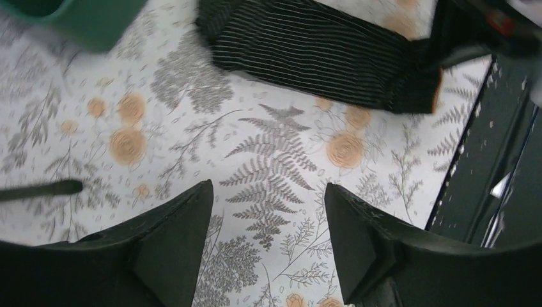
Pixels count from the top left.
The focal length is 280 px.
**Give me the fingertip distance to the pinstriped fabric at (305, 47). In inches, please. Number only.**
7.8

